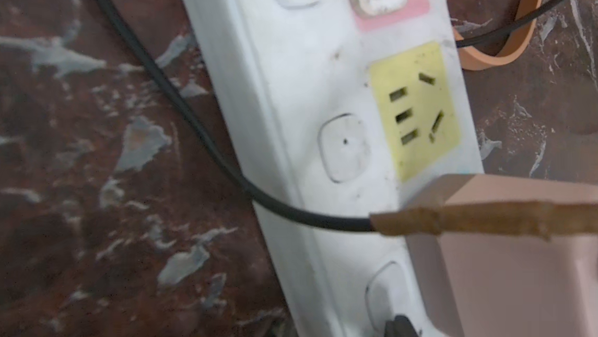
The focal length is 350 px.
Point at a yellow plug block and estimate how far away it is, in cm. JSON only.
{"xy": [413, 96], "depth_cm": 10.8}
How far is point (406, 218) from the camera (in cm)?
6.7
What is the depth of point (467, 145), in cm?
12.4
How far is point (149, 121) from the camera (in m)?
0.091
